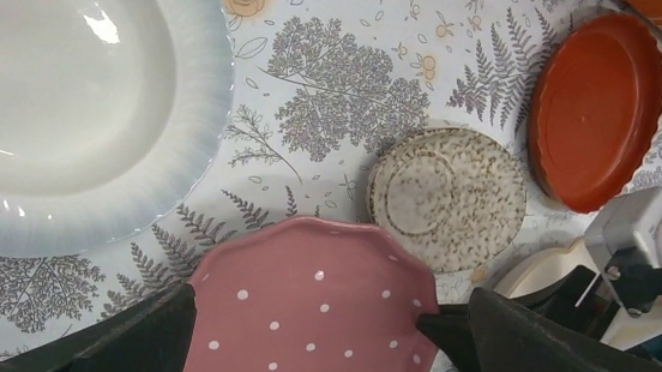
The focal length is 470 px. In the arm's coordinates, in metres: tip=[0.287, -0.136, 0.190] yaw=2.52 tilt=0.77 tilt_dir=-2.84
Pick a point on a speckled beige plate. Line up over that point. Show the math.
Speckled beige plate: at (447, 193)
Where the gripper would land: (197, 200)
Error right in the picture ≈ 0.195 m
Error up in the picture ≈ -0.011 m
Picture right, in the arm's axes = (cos(yaw), sin(yaw)) = (cos(2.52), sin(2.52)) = (-0.813, 0.582)
Picture up, in the arm's axes = (-sin(yaw), cos(yaw)) = (-0.582, -0.813)
Move = error right · picture right + error up · picture up = 0.195 · (-0.813, 0.582) + (-0.011) · (-0.582, -0.813) = (-0.152, 0.122) m
New position = tip + move = (0.287, -0.136) + (-0.152, 0.122) = (0.135, -0.014) m
Length of the move = √((-0.152)² + 0.122²) = 0.195 m
Lined up already (within 0.02 m)? 0.195 ≥ 0.02, so no
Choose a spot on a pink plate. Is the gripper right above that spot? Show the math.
Pink plate: at (310, 355)
Where the gripper would land: (197, 200)
Error right in the picture ≈ 0.063 m
Error up in the picture ≈ -0.112 m
Picture right, in the arm's axes = (cos(yaw), sin(yaw)) = (cos(2.52), sin(2.52)) = (-0.813, 0.582)
Picture up, in the arm's axes = (-sin(yaw), cos(yaw)) = (-0.582, -0.813)
Move = error right · picture right + error up · picture up = 0.063 · (-0.813, 0.582) + (-0.112) · (-0.582, -0.813) = (0.014, 0.128) m
New position = tip + move = (0.287, -0.136) + (0.014, 0.128) = (0.301, -0.008) m
Length of the move = √(0.014² + 0.128²) = 0.129 m
Lined up (within 0.02 m)? 0.129 ≥ 0.02, so no
